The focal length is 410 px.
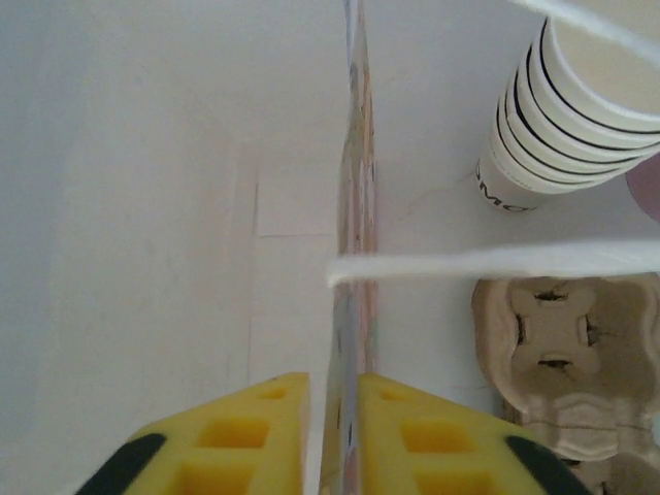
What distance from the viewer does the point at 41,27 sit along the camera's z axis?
0.445 metres

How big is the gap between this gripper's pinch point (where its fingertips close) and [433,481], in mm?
38

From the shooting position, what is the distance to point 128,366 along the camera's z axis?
0.365 m

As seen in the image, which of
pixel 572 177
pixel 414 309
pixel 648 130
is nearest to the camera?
pixel 648 130

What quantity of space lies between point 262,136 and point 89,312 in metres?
0.234

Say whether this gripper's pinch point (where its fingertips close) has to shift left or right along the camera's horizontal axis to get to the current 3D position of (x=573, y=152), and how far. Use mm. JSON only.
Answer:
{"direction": "right", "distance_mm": 122}

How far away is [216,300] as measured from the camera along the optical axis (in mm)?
366

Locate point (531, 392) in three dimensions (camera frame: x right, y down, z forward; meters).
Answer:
(0.127, 0.090, 0.251)

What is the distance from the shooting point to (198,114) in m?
0.401

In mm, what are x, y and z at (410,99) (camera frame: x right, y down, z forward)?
(77, -137, 374)

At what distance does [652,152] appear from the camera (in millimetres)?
188

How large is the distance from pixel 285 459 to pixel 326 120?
357 mm

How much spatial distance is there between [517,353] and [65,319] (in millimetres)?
395

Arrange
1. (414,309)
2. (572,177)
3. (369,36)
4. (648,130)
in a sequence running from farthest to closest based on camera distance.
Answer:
(369,36) > (414,309) > (572,177) > (648,130)

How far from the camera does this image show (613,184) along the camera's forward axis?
1.109 ft

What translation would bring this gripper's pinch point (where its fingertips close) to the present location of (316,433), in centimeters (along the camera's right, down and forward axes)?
(-1.1, 11.9, 23.8)

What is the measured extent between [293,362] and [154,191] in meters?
0.212

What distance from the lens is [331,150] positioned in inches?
14.81

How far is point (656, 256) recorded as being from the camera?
1.068 feet

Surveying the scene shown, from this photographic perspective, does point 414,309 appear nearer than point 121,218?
Yes

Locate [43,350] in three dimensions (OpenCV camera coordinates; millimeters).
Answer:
(-268, 97, 379)

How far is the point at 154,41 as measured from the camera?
1.387 feet

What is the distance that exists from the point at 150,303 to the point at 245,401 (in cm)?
33.4

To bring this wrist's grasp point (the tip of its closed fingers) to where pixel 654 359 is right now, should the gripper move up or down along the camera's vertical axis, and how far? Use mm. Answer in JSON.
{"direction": "down", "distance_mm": 32}

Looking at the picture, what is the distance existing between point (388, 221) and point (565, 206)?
149 mm

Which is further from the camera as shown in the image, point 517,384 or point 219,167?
point 219,167

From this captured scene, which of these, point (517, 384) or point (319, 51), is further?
point (319, 51)
